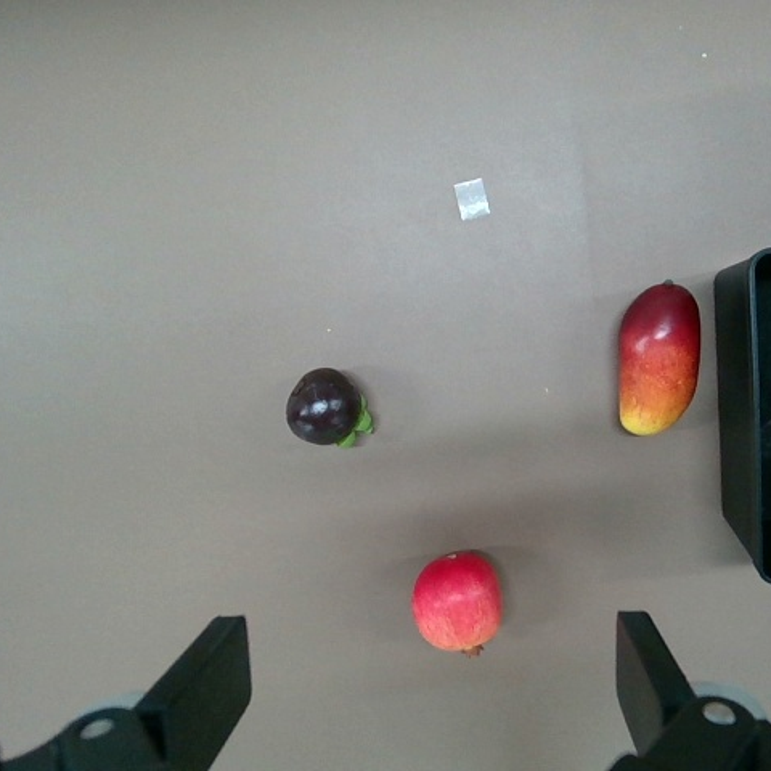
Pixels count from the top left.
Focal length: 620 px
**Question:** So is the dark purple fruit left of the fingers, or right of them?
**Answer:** left

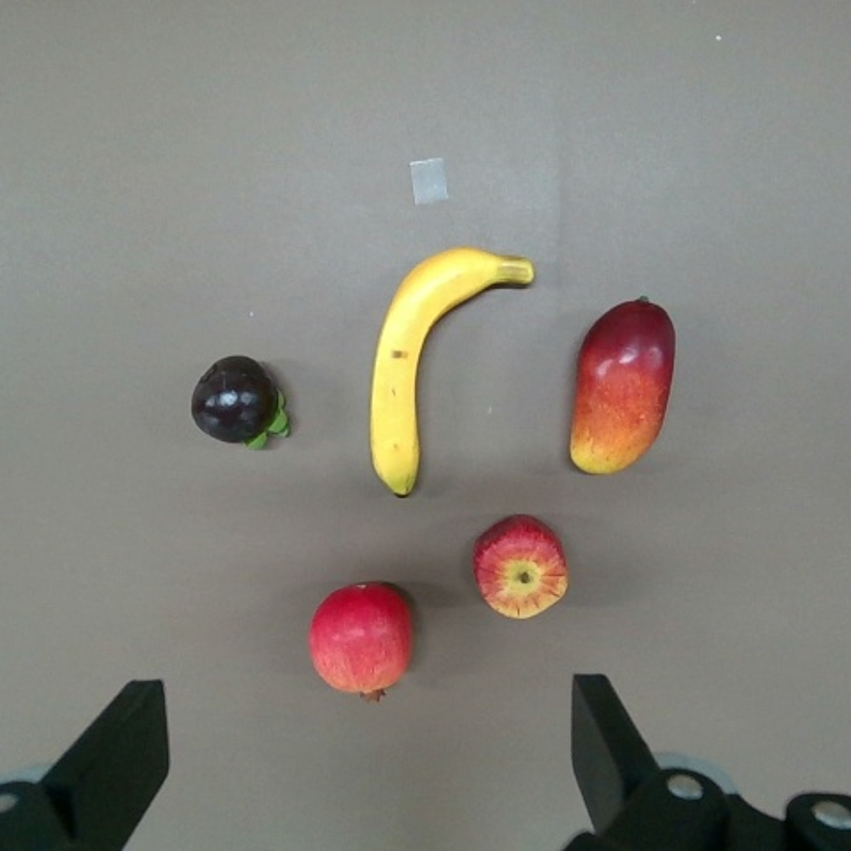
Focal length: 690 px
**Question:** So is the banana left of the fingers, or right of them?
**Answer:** right

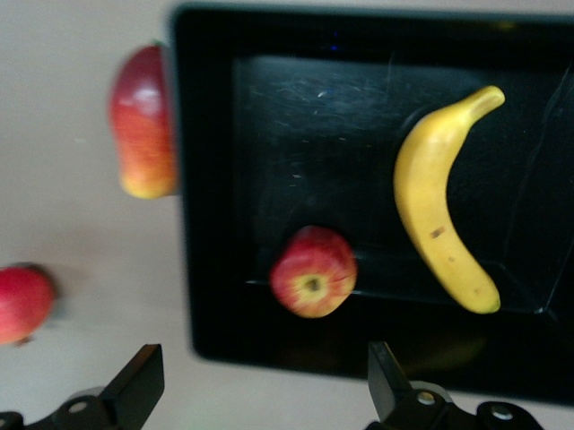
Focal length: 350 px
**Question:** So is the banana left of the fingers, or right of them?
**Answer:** right

